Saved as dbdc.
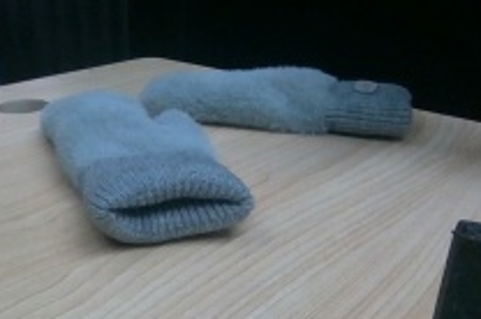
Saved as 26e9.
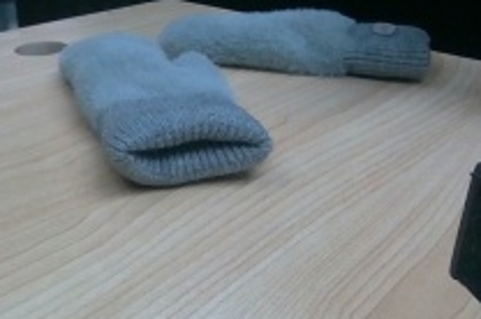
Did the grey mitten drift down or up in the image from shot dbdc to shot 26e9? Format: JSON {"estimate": "up"}
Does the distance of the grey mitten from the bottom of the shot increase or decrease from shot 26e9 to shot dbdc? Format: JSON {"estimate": "decrease"}
